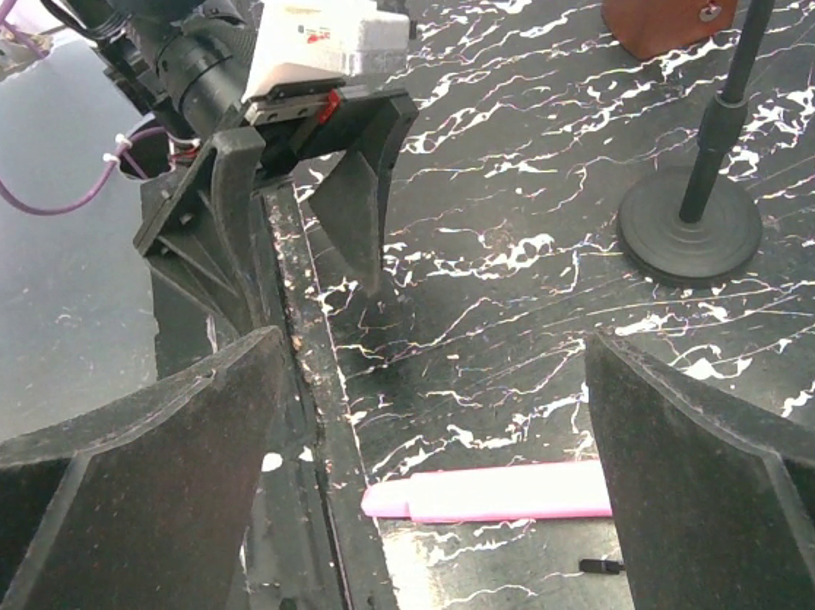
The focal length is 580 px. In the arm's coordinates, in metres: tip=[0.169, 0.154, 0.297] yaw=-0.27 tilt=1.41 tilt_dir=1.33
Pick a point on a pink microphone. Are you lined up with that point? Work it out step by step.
Pink microphone: at (503, 492)
Spot straight below the gripper: (503, 499)
Offset right in the image ≈ 0.001 m
Offset up in the image ≈ 0.004 m
Image right, in the arm's axes = (cos(yaw), sin(yaw)) = (cos(-0.27), sin(-0.27)) = (0.964, -0.267)
Image up, in the arm's axes = (-sin(yaw), cos(yaw)) = (0.267, 0.964)
Move = offset right × image right + offset up × image up = 0.001 × (0.964, -0.267) + 0.004 × (0.267, 0.964) = (0.002, 0.004) m
Target = tip + move = (0.169, 0.154) + (0.002, 0.004) = (0.171, 0.158) m
Distance to move = √(0.002² + 0.004²) = 0.004 m
Lined up (within 0.02 m)? 0.004 < 0.02, so yes
